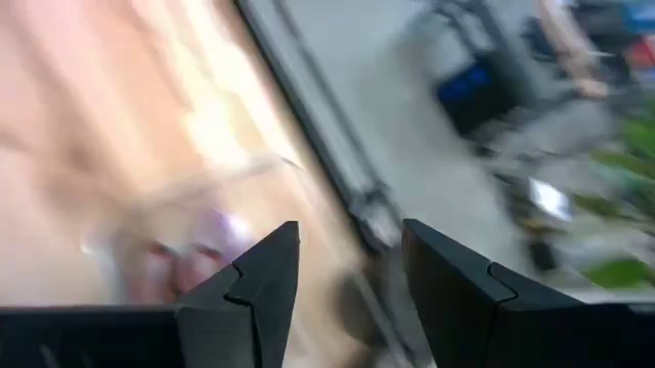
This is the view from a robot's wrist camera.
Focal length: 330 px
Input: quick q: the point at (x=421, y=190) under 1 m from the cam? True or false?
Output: false
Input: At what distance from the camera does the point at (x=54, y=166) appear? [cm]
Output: 26.5 cm
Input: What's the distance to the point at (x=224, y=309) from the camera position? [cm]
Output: 5.5 cm
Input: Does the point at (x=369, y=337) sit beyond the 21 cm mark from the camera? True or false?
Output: true
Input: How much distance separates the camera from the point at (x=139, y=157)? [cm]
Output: 30.8 cm
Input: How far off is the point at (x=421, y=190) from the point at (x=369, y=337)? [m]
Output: 1.862 m
